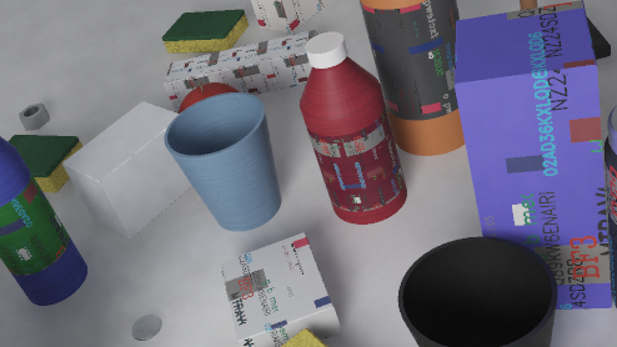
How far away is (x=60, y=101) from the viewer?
990mm

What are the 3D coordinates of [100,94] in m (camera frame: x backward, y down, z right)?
(-0.976, -0.099, -0.260)

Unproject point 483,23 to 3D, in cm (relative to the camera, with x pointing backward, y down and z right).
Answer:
(-49.2, -9.1, 10.6)

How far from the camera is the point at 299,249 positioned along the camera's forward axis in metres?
0.625

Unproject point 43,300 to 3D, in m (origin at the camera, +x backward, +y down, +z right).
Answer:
(-0.691, 0.113, -0.235)

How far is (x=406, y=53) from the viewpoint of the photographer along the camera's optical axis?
2.138ft

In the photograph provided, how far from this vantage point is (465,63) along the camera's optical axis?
464 millimetres

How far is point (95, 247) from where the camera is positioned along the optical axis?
0.741m

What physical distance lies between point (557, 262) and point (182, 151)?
32.6 centimetres

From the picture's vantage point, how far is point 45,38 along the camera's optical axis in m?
1.162

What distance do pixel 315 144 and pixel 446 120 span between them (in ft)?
0.422

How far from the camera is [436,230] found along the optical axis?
0.645 metres

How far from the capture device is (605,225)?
50.1 centimetres

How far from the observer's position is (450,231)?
2.100 ft

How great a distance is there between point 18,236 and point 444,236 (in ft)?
1.138
